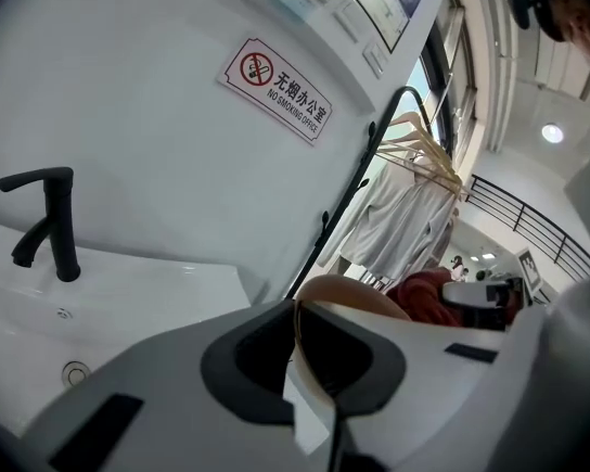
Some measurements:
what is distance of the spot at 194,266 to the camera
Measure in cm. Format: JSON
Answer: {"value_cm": 33.5}
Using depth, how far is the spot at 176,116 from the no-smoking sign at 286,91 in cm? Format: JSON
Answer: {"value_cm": 21.7}
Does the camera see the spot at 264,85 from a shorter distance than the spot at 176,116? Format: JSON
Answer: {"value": false}
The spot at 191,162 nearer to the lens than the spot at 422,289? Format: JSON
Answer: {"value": false}
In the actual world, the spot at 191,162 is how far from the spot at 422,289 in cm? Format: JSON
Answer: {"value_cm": 40.1}
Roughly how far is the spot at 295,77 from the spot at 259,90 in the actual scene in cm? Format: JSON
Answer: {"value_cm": 8.7}
